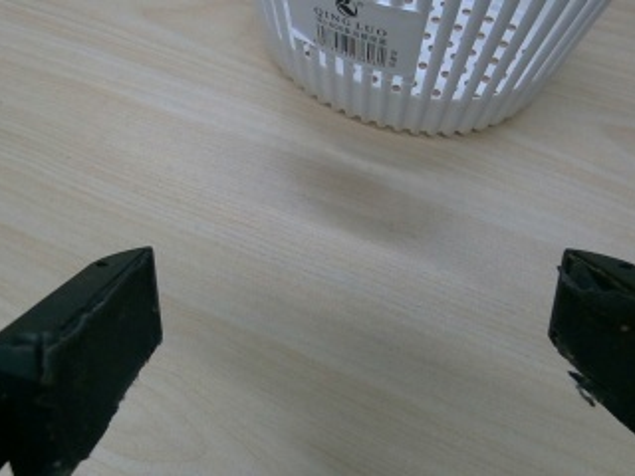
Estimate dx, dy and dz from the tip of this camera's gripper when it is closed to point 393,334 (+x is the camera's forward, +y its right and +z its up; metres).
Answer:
(0.058, 0.022, -0.032)

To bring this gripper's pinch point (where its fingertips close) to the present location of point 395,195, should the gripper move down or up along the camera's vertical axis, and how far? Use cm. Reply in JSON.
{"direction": "up", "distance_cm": 2.5}

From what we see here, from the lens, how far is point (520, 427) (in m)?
0.157

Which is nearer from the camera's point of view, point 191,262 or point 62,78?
point 191,262

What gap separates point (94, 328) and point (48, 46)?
233 mm

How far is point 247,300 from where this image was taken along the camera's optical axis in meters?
0.178

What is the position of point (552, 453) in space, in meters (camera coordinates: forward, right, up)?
(0.154, 0.084, -0.077)

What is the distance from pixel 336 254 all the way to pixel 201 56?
0.129 m

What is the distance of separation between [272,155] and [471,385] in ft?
0.423

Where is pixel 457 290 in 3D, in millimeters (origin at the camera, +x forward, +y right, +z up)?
(175, 57, -21)

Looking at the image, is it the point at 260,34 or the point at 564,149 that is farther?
the point at 260,34

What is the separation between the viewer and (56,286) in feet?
0.604

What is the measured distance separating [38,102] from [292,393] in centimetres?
19.4

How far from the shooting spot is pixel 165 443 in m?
0.161

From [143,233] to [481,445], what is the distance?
0.161 metres

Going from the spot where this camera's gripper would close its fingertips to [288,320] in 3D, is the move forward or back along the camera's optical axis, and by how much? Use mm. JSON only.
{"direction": "forward", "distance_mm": 62}

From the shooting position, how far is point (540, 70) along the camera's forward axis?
0.541 feet

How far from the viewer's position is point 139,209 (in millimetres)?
195

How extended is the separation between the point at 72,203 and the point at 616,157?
9.78 inches

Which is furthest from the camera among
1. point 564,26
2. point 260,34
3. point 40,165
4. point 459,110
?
point 260,34

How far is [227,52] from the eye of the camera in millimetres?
223

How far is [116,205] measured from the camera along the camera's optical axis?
197 millimetres

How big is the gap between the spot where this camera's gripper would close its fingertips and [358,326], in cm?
6.7

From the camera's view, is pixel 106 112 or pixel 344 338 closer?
pixel 344 338

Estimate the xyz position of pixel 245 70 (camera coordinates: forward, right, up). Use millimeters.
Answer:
(219, -37, 85)

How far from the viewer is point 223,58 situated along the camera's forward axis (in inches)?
8.75

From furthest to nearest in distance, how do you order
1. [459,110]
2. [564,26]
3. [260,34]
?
[260,34]
[459,110]
[564,26]
